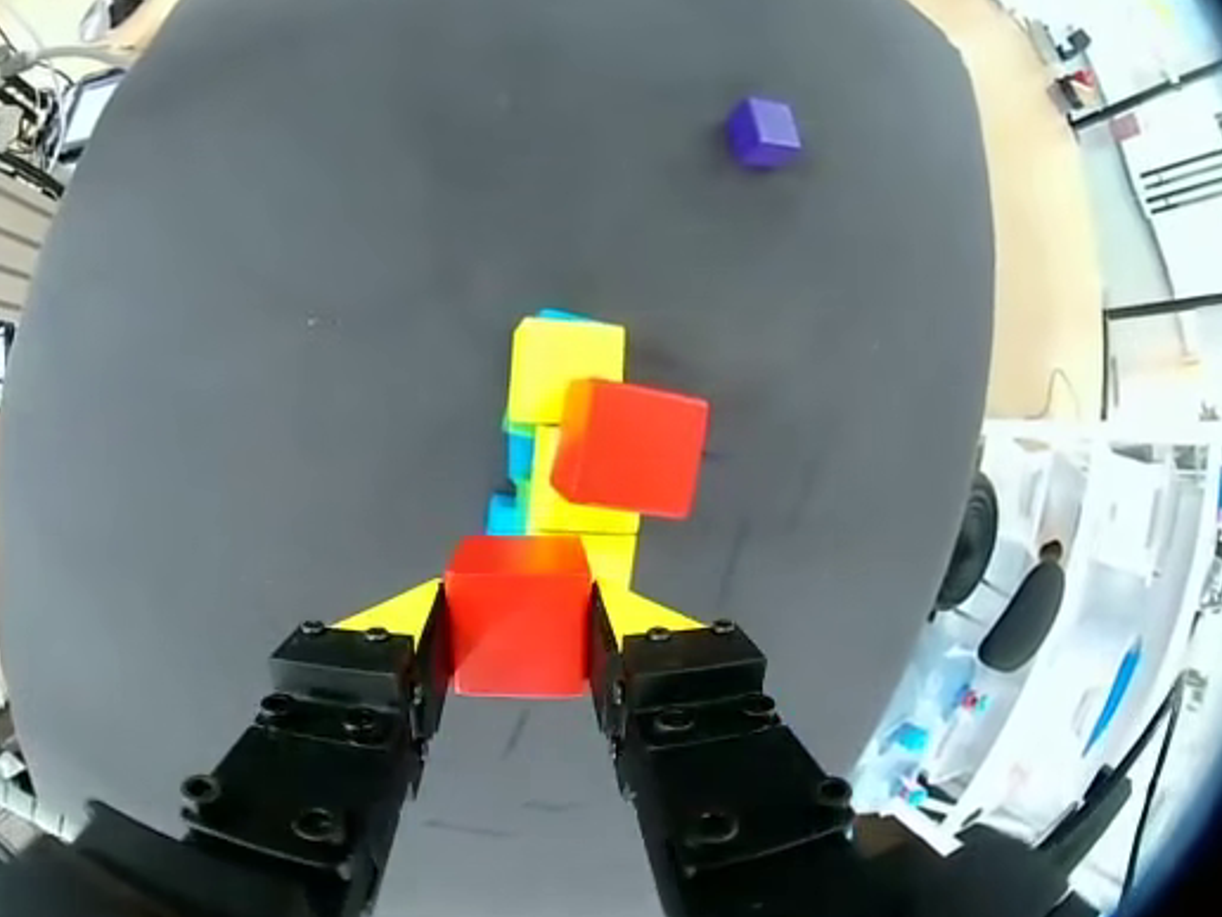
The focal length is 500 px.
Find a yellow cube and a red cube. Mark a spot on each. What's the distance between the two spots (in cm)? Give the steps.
Yellow cube: pixel (555, 351), depth ~ 14.3 cm
Red cube: pixel (633, 439), depth ~ 11.7 cm
Offset across the image ~ 2.9 cm
Depth offset = 14.3 - 11.7 = 2.6 cm
Distance = sqrt(offset across the image**2 + depth offset**2) = sqrt(2.9**2 + 2.6**2) = 3.9 cm
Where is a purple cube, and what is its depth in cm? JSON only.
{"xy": [761, 126], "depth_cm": 22.0}
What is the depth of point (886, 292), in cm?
25.4
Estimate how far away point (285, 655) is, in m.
0.071
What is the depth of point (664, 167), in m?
0.237
